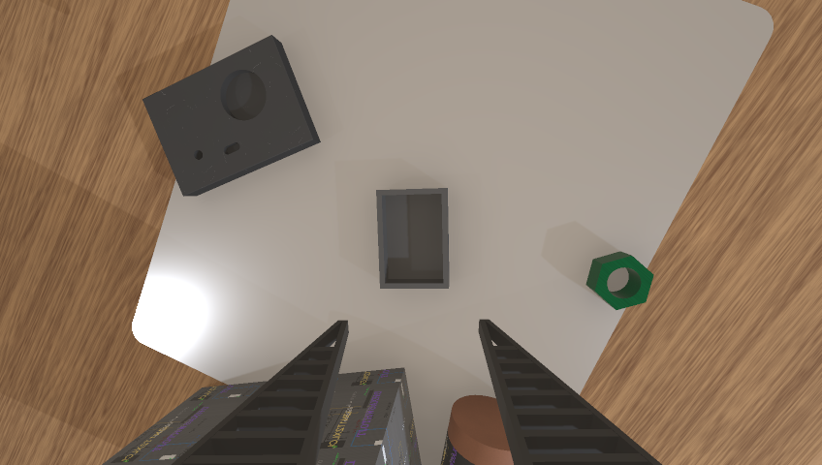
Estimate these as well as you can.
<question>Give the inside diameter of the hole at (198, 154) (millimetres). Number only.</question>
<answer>7</answer>
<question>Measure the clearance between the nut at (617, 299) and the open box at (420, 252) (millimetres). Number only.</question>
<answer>94</answer>
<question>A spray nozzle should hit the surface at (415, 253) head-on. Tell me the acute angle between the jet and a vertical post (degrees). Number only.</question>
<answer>0</answer>
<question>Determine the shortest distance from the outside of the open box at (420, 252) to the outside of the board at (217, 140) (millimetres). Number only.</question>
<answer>56</answer>
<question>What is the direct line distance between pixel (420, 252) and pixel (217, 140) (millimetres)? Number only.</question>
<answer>165</answer>
